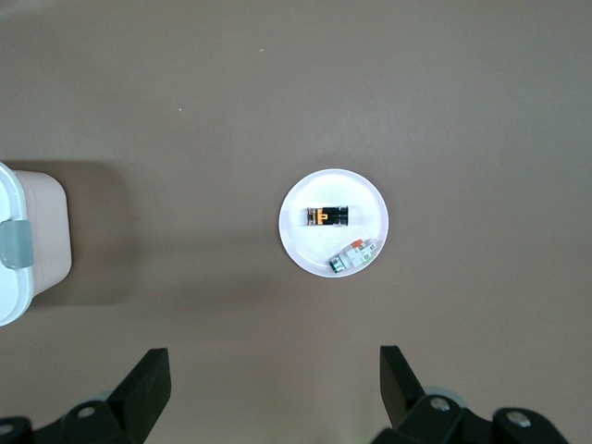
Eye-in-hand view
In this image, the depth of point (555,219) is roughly 62cm.
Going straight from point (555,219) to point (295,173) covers 46cm.
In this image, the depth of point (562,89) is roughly 59cm.
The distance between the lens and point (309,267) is 62cm.
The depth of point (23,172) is 54cm.
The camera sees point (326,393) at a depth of 66cm.
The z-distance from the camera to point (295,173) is 62cm.
